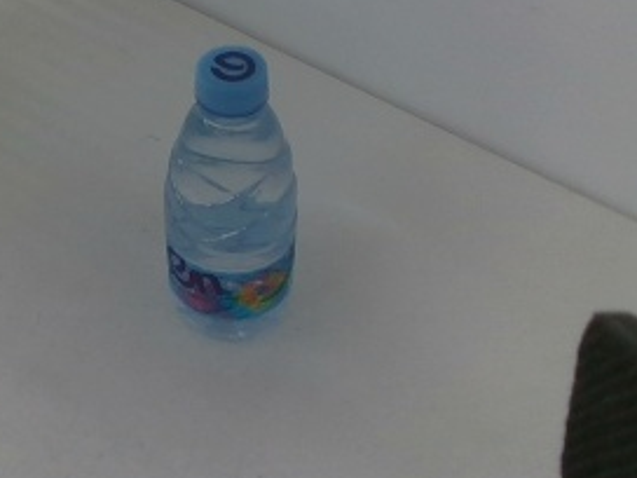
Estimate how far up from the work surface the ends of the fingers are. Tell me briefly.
To bring its tips level with the work surface, the hand must descend 36.0 cm.
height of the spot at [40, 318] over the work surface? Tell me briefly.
The spot at [40, 318] is 0.0 cm above the work surface.
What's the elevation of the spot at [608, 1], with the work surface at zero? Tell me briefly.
Measured up from the work surface, the spot at [608, 1] is at 13.3 cm.
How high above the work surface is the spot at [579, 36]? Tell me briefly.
The spot at [579, 36] is 10.5 cm above the work surface.
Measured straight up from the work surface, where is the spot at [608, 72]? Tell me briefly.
Relative to the work surface, the height of the spot at [608, 72] is 9.1 cm.
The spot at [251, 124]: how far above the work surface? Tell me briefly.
The spot at [251, 124] is 14.7 cm above the work surface.
